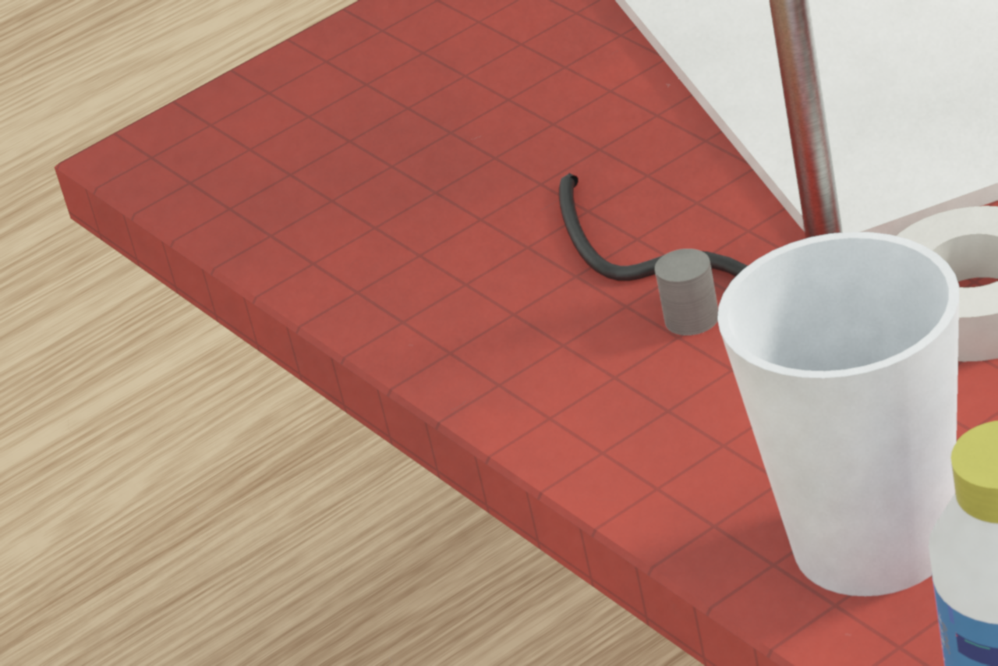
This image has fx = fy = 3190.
As seen in the photo, which lies farther from the camera: the cup near (858,423) or point (801,232)?
Point (801,232)
does the cap near (687,292) sit closer to the lens than point (943,358) does
(Y/N)
N
Would you say point (915,376) or point (460,343) is farther from the camera?
Point (460,343)
distance camera point (834,589)
[mm]
About 1011 mm
